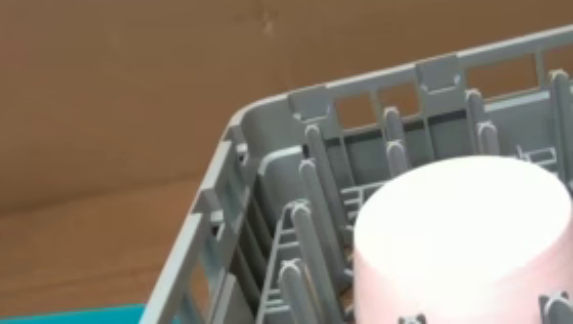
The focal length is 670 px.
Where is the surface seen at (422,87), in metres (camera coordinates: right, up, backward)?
(0.097, 0.053, -0.474)

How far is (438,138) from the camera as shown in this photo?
482mm

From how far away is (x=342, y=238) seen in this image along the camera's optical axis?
46.2 cm

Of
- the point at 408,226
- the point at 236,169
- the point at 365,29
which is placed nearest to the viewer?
the point at 408,226

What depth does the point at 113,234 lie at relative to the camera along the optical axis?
60.3 centimetres

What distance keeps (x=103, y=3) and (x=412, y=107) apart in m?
0.304

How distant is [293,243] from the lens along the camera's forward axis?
0.475 meters

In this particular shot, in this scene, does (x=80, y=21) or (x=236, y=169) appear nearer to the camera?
(x=236, y=169)

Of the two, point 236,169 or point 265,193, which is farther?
point 265,193

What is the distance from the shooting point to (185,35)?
60.9cm

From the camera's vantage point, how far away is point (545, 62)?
0.466 metres

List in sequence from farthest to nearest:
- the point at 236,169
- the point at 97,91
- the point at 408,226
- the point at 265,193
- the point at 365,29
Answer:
the point at 97,91
the point at 365,29
the point at 265,193
the point at 236,169
the point at 408,226

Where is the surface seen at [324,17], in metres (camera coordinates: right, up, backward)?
(0.033, 0.126, -0.582)

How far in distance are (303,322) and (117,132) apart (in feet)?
1.317

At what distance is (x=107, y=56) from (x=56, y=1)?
0.219ft

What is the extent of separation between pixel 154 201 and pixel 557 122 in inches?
14.90

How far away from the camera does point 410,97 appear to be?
486 millimetres

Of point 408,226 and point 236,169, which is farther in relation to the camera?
point 236,169

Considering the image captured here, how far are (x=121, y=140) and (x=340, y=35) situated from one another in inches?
9.57

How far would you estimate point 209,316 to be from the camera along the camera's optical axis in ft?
1.126

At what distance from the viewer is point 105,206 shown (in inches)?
26.31

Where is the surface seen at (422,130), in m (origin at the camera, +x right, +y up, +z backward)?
(0.099, 0.023, -0.483)

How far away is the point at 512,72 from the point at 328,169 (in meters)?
0.150
